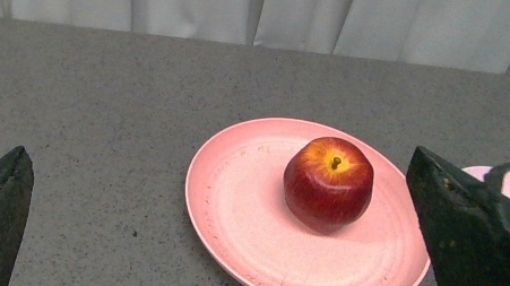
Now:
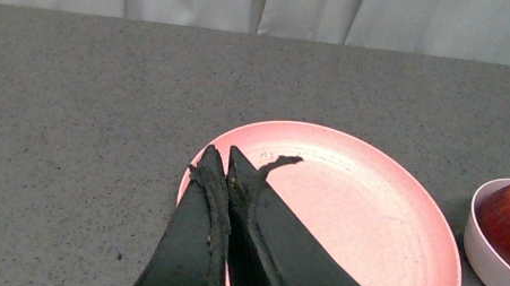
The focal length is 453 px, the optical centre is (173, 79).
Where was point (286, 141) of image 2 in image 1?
[281, 136]
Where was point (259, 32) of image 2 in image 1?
[255, 43]
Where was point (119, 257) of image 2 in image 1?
[134, 234]
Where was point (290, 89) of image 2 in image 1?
[283, 93]
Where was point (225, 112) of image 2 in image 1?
[225, 113]
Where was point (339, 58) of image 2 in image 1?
[328, 66]
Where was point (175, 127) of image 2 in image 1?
[181, 125]
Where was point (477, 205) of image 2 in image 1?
hidden
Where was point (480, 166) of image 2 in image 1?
[454, 158]
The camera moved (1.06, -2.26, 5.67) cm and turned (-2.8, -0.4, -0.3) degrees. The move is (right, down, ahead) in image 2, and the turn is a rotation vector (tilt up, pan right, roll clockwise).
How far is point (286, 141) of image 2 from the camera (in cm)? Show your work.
Match in image 1: (281, 136)
Lens distortion: small
Without the rotation = (281, 136) rotated by (2.8, 0.4, 0.3) degrees = (284, 114)
Parallax in y = 114 - 141 = -27 px
Pixels from centre = 114 - 79 = 35 px
Depth = (focal length · move down - pixels from centre · move ahead) / parallax = (453 · (-2.26) - 35 · 5.67) / (-27) = (-1023.78 - 198.45) / (-27) = -1222.23 / (-27) = 45.3 cm
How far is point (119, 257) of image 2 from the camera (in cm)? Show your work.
Match in image 1: (134, 234)
Lens distortion: small
Without the rotation = (134, 234) rotated by (2.8, 0.4, 0.3) degrees = (137, 209)
Parallax in y = 209 - 257 = -48 px
Pixels from centre = 209 - 79 = 130 px
Depth = (focal length · move down - pixels from centre · move ahead) / parallax = (453 · (-2.26) - 130 · 5.67) / (-48) = (-1023.78 - 737.1) / (-48) = -1760.88 / (-48) = 36.7 cm
